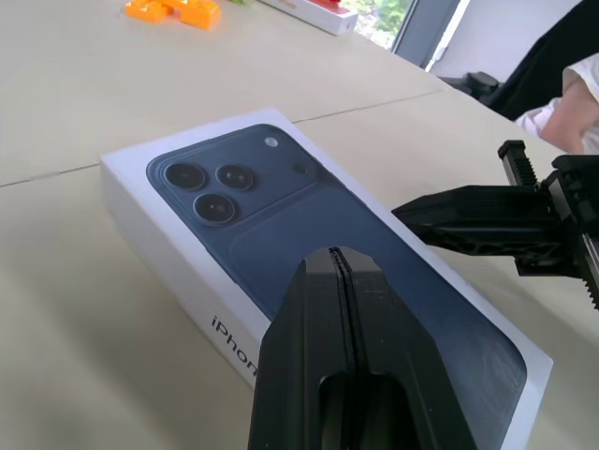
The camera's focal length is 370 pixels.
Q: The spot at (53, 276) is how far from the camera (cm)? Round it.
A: It's roughly 14 cm from the lens.
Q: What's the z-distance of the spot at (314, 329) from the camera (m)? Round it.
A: Its depth is about 0.06 m.
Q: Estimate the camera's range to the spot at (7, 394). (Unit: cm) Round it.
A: Maybe 11 cm.
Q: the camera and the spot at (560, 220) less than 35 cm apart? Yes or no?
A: Yes.
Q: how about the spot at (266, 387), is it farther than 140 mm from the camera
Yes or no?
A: No.
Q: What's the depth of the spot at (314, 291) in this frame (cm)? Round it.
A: Close to 7 cm.
